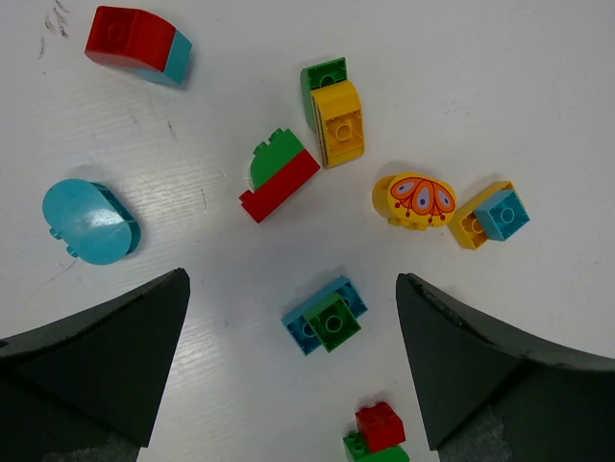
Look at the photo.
If y increases upward from the bottom of the image, is the y of the yellow lego at [336, 101] minus the y of the green brick at [332, 321] negative or positive?
1. negative
2. positive
2
Picture a shutter sliding down over the image from the top. Which gets covered first: the yellow lego at [336, 101] or the green brick at [332, 321]?
1. the yellow lego
2. the green brick
1
